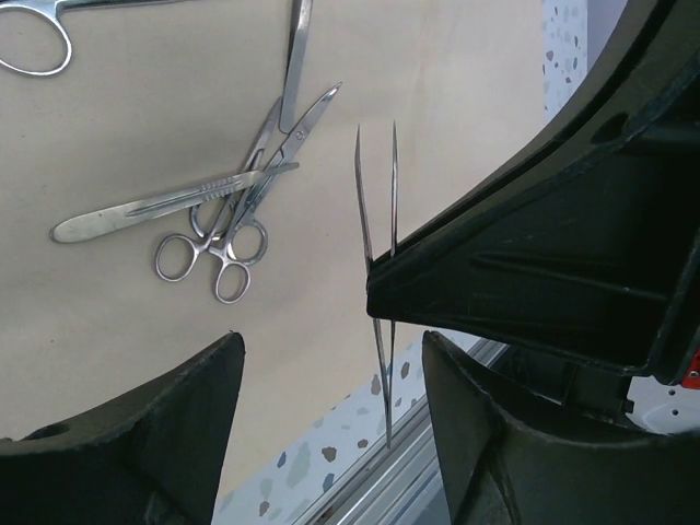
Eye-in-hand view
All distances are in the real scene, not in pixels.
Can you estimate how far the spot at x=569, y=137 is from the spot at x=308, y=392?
around 25cm
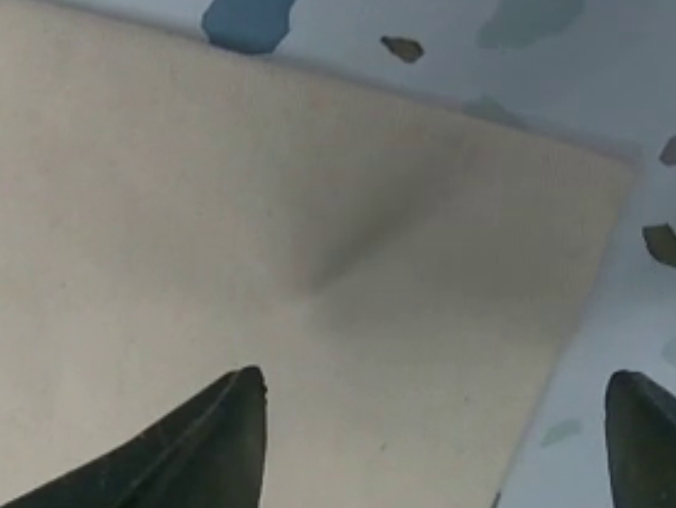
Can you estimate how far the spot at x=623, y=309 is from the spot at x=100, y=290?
around 9cm
